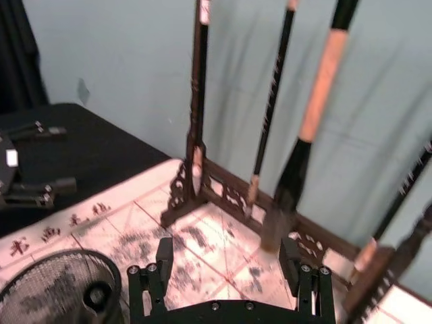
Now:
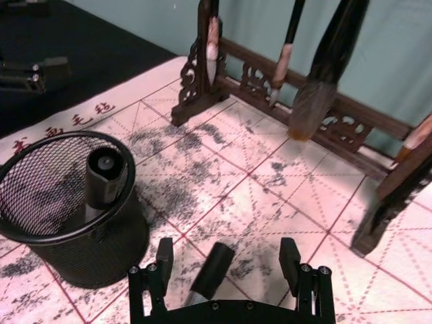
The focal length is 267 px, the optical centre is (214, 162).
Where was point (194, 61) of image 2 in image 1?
[182, 175]
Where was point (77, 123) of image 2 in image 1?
[74, 223]
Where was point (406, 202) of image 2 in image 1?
[363, 319]
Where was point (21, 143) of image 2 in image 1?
[19, 243]
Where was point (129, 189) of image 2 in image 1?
[114, 310]
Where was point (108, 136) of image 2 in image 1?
[101, 255]
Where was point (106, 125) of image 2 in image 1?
[101, 226]
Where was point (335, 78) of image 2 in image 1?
[292, 208]
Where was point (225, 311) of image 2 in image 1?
on the gripper
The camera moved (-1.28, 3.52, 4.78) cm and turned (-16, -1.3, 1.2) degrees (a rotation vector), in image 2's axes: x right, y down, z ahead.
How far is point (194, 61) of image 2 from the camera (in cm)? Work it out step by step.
Same point in image 1: (182, 175)
Lens distortion: small
With the camera's turn undone = (182, 175) rotated by (16, 1.3, -1.2) degrees = (187, 100)
Parallax in y = 100 - 61 = 39 px
Pixels from centre = 100 - 162 = -62 px
Depth = (focal length × move down - pixels from centre × move ahead) / parallax = (267 × 3.52 - (-62) × 4.78) / 39 = (939.84 - (-296.36)) / 39 = 1236.2 / 39 = 31.7 cm
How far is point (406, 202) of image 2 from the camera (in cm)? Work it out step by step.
Same point in image 1: (363, 319)
Lens distortion: small
With the camera's turn undone = (363, 319) rotated by (16, 1.3, -1.2) degrees = (356, 229)
Parallax in x = 356 - 406 = -50 px
Pixels from centre = 356 - 214 = 142 px
Depth = (focal length × move right - pixels from centre × move ahead) / parallax = (267 × (-1.28) - 142 × 4.78) / (-50) = (-341.76 - 678.76) / (-50) = -1020.52 / (-50) = 20.4 cm
